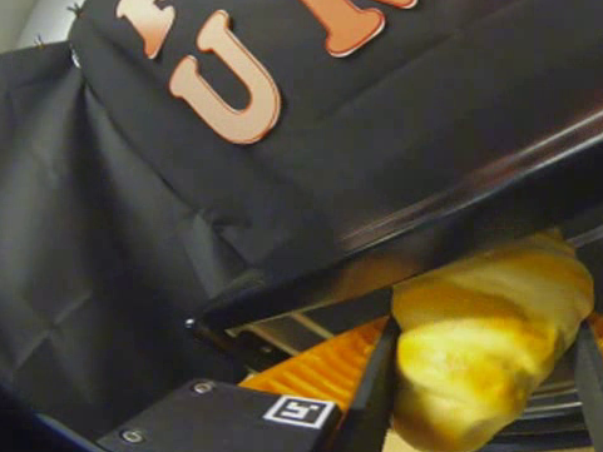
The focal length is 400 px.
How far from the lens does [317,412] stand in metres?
0.087

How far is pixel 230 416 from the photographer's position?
8.6 cm

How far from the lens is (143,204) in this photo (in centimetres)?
93.5

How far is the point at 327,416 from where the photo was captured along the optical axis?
3.36 inches

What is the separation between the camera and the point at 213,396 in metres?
0.095

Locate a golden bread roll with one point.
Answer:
(488, 336)

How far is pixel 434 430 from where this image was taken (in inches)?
4.37
